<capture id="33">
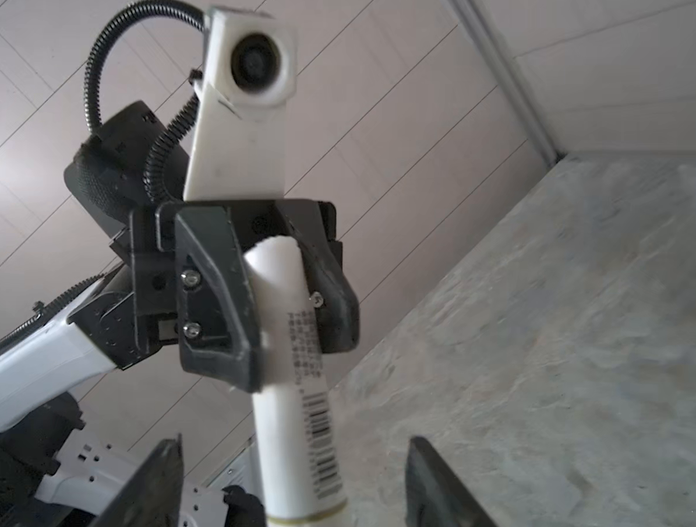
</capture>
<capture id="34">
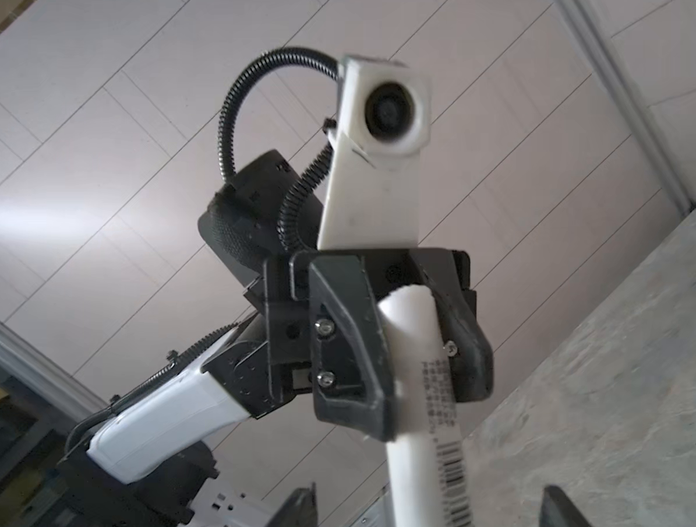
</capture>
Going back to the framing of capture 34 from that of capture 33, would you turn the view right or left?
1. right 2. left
2. left
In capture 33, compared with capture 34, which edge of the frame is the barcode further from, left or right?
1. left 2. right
2. right
